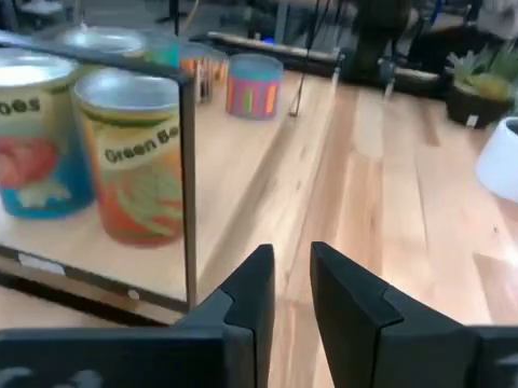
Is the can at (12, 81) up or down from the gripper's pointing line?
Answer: up
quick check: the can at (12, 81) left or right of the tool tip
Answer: left
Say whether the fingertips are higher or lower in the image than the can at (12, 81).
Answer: lower
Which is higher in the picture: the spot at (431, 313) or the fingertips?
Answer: the fingertips
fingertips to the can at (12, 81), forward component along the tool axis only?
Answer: about 10.8 cm
